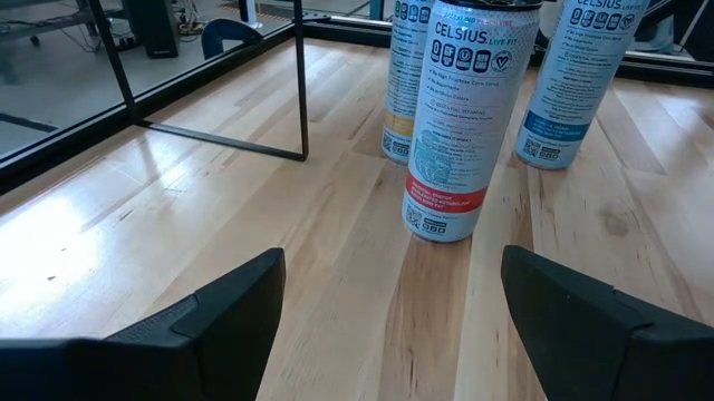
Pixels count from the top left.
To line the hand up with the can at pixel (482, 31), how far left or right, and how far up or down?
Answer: 4.9 centimeters to the right / 7.4 centimeters up
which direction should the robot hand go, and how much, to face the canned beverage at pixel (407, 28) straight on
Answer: 2.6 centimeters to the right / 8.8 centimeters up
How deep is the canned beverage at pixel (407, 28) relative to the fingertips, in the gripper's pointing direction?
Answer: Roughly 21.1 centimeters
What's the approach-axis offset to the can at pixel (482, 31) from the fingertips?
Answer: Roughly 9.4 centimeters
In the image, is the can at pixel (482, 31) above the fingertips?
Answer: Yes
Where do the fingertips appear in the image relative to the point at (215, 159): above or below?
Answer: Below
